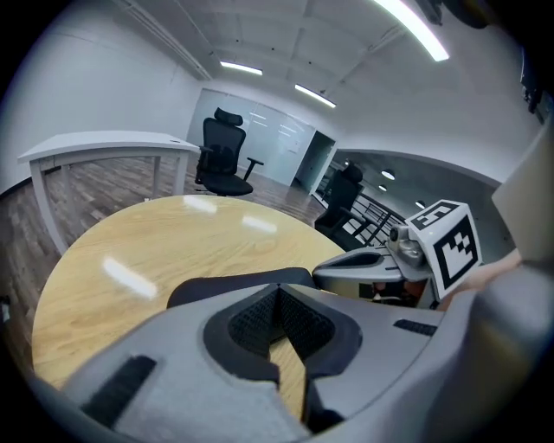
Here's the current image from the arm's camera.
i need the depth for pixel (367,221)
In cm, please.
~128.9 cm
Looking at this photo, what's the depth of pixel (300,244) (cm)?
~30.8 cm
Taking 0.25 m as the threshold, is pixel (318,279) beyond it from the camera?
no
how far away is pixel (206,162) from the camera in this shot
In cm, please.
~124.4 cm
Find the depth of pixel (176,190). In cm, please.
~69.4 cm
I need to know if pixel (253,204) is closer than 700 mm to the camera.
yes
